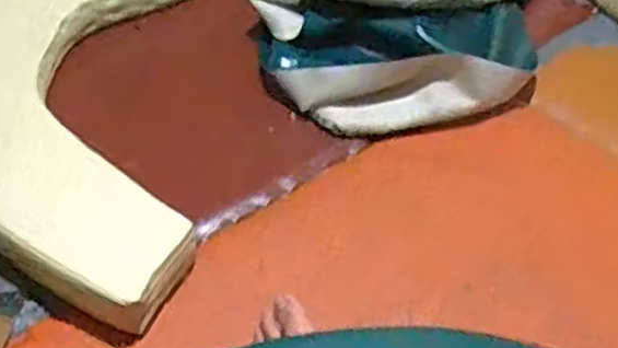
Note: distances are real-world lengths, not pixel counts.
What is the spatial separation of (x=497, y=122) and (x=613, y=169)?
0.159m

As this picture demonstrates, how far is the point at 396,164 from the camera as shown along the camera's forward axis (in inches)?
41.47

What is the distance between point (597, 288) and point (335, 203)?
0.323 metres

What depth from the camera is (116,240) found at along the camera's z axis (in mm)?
995

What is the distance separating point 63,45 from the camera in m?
1.166

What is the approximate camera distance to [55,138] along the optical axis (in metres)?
1.004

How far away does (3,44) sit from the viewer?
108.5 cm

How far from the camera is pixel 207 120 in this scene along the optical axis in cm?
122.5

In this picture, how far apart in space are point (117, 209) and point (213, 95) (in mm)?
302

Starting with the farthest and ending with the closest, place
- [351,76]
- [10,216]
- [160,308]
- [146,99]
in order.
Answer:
[146,99] → [351,76] → [10,216] → [160,308]

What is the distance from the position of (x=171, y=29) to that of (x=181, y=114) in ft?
0.477

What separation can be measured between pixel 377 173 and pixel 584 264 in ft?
0.878

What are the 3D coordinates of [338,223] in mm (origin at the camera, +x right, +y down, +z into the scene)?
(35, 59, 991)

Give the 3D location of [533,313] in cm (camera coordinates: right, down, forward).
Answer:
(25.6, 15.9, 96.3)

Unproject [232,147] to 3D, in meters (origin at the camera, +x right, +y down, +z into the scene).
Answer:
(-0.116, -0.041, 1.221)

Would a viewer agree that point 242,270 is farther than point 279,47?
No

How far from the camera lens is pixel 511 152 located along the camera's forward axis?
1.086 m

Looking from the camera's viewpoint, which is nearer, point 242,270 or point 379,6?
point 242,270

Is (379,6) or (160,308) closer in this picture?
(160,308)

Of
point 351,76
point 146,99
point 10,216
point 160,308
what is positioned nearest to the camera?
point 160,308

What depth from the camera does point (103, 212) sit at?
3.281 ft

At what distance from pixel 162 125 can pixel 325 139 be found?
255 millimetres

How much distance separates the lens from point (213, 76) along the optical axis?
4.106ft
